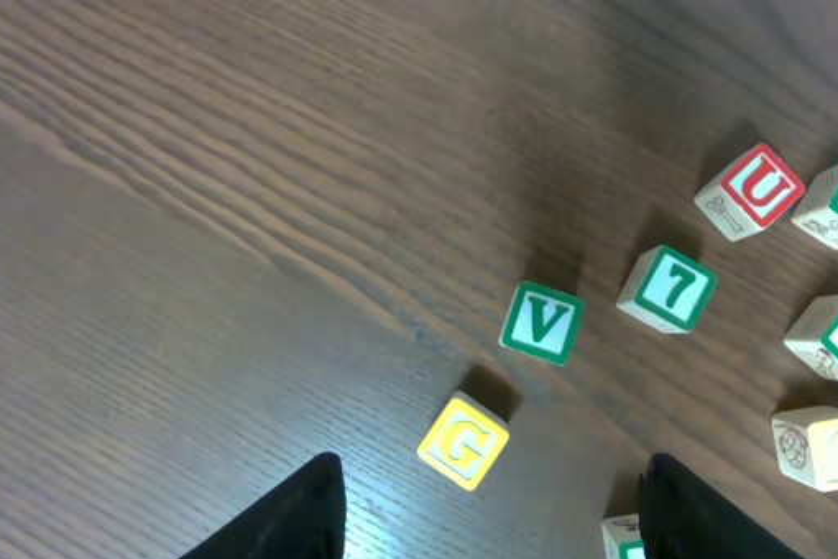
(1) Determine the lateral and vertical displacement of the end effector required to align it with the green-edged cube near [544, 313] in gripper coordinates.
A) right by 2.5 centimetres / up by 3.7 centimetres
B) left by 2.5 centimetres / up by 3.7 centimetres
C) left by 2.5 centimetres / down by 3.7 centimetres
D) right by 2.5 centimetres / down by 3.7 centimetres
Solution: D
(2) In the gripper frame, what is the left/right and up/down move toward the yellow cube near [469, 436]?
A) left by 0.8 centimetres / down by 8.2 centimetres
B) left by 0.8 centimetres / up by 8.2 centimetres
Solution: A
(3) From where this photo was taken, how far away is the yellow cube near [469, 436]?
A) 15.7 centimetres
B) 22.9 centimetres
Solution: B
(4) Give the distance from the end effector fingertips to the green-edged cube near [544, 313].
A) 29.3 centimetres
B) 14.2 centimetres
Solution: B
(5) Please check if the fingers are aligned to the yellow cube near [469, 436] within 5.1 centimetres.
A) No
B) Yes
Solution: A
